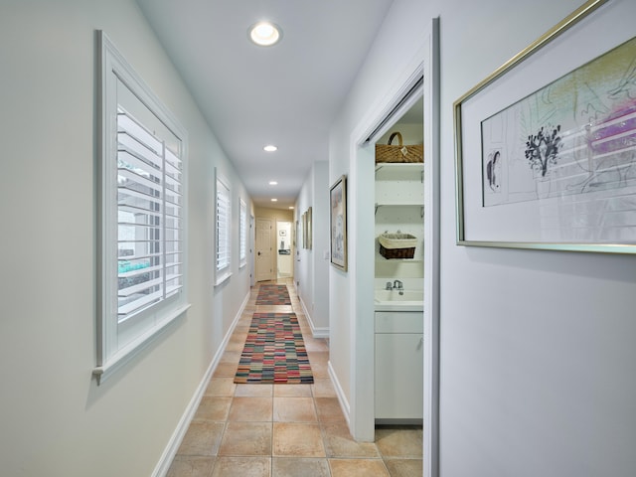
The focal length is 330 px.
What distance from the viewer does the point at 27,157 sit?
0.88 metres

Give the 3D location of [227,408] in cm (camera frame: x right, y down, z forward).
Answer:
(-73, 137, 270)

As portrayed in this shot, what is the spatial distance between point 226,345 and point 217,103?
9.59 feet

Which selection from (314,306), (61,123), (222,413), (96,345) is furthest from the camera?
(314,306)

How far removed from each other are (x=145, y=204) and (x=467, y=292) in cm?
162

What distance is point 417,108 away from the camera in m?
2.56

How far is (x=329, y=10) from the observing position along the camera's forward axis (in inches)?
63.3

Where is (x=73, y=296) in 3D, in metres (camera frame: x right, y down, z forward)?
(-0.79, 0.19, 1.08)

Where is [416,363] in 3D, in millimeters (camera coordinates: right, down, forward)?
(698, 880, 2361)

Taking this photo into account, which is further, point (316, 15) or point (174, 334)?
point (174, 334)

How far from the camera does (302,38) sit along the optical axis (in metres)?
1.83

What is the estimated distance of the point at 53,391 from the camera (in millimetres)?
976

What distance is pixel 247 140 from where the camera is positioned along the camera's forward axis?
3.77 meters

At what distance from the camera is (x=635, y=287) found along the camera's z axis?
513 mm

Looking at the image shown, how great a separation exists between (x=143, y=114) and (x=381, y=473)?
2356 mm

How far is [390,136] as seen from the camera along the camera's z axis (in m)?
2.76

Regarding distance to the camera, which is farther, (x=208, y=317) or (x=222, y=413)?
(x=208, y=317)

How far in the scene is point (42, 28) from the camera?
0.94 meters

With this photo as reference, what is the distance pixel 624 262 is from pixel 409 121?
2482 millimetres

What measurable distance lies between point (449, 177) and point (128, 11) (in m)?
1.55

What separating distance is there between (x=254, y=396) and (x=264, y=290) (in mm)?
6171

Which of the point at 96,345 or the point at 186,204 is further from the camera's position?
the point at 186,204

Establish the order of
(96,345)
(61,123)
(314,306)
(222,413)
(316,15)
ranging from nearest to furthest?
(61,123) < (96,345) < (316,15) < (222,413) < (314,306)
